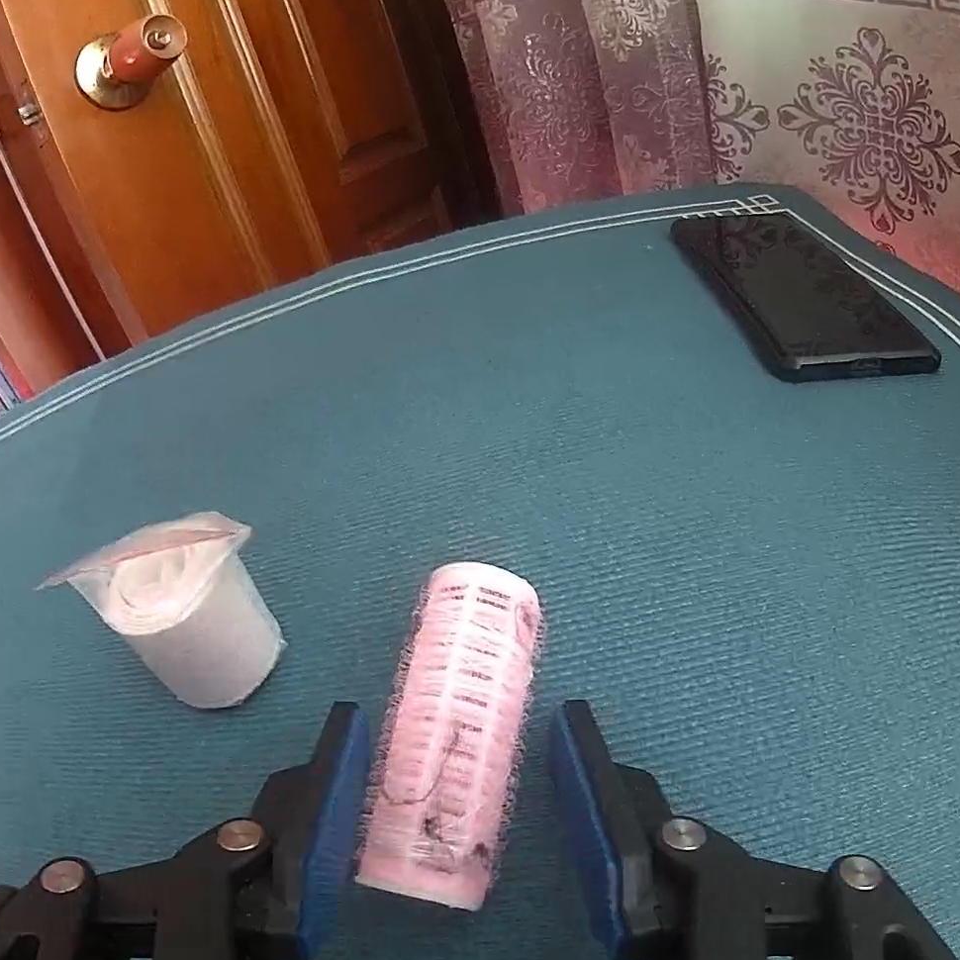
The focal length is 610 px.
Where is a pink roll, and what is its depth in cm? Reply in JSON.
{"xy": [456, 744], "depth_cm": 11.0}
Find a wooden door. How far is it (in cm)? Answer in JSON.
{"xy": [227, 101], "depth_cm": 39.5}
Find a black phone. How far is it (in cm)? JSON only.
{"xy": [802, 299], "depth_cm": 20.8}
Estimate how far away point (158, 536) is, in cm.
13.3
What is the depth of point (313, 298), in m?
0.339
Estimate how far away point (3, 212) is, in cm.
73.0
